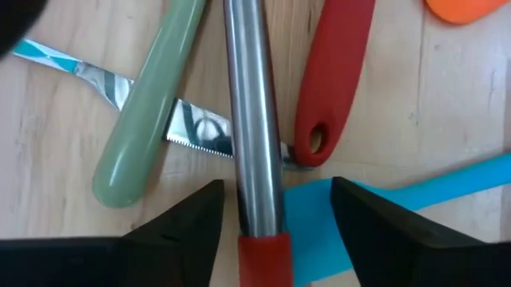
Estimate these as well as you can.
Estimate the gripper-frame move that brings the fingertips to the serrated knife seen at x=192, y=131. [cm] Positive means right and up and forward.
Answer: (-3.7, +2.4, +0.8)
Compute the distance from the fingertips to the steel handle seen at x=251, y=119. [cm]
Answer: 3.6
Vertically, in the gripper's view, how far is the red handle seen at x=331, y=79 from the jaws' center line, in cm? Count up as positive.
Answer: +4.5
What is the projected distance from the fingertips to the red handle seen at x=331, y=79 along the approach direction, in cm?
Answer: 0.9
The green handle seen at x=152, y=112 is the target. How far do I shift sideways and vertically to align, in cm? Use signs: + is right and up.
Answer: (-5.3, +3.2)
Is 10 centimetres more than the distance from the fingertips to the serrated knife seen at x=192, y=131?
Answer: yes
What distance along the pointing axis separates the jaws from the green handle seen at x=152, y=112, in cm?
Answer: 0.7
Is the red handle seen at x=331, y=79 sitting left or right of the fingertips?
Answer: right
